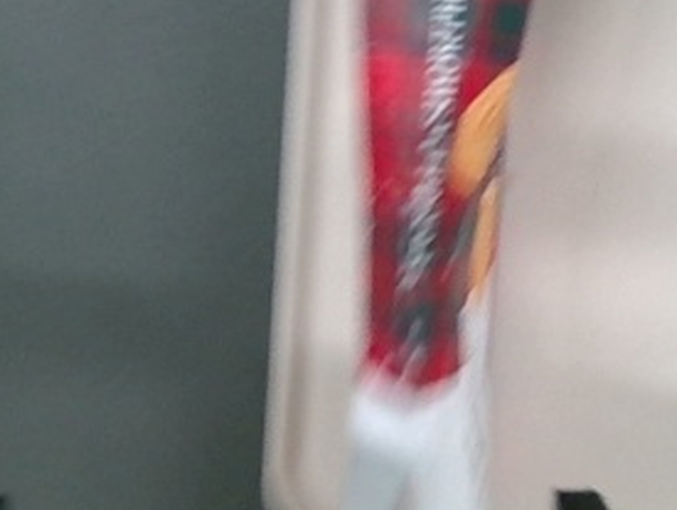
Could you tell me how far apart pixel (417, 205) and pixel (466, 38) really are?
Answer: In the real scene, pixel (417, 205) and pixel (466, 38) are separated by 3.5cm, point to point.
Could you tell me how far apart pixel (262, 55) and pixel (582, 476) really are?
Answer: In the real scene, pixel (262, 55) and pixel (582, 476) are separated by 17.5cm, point to point.
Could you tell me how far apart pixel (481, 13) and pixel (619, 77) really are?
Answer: In the real scene, pixel (481, 13) and pixel (619, 77) are separated by 11.9cm, point to point.
